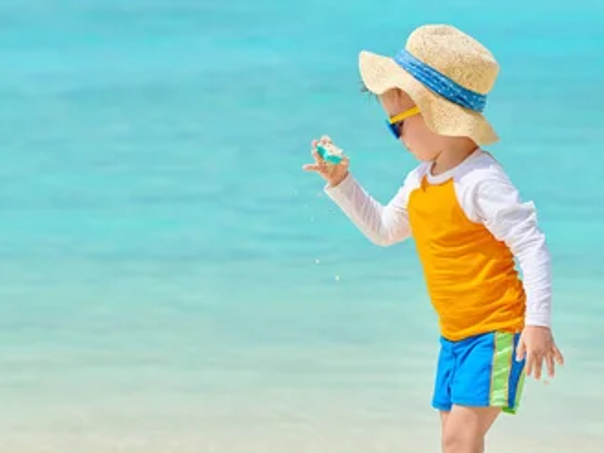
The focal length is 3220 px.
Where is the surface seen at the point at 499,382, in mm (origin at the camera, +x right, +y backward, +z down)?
(415, -6752, 326)

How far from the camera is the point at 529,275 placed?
21.8 ft

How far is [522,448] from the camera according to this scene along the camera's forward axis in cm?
1004

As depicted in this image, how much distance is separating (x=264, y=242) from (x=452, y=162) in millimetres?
8647

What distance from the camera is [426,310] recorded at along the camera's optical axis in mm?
13329

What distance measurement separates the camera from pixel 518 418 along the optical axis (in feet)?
34.8

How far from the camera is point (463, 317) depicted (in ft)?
22.6

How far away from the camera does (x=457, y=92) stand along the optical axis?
6933mm

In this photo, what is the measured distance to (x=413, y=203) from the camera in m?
7.06

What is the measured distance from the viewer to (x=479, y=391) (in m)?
6.77

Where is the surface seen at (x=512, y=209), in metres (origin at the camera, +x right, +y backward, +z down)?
(0.44, -6.70, -0.04)

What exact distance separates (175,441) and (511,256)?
340 centimetres

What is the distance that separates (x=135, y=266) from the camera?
48.6ft

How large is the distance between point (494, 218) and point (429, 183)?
30 centimetres

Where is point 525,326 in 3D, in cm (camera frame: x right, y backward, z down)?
(46, -667, 21)
